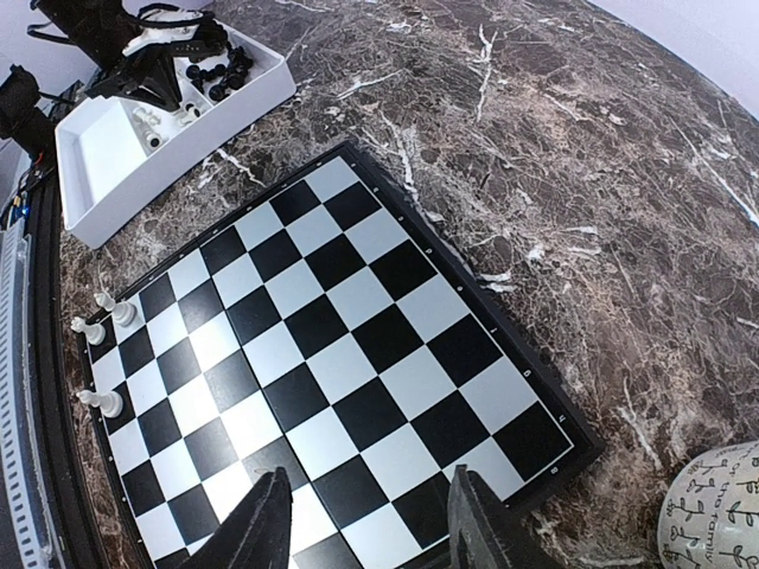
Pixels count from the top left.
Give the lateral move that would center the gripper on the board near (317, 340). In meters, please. 0.031 m to the left
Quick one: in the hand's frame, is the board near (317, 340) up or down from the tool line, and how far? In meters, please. 0.046 m down
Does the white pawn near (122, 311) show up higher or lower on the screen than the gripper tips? higher
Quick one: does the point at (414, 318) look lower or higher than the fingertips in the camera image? higher
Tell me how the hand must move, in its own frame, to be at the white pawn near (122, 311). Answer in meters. 0.190 m to the left, 0.049 m down, 0.176 m forward
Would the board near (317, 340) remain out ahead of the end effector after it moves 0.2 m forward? no
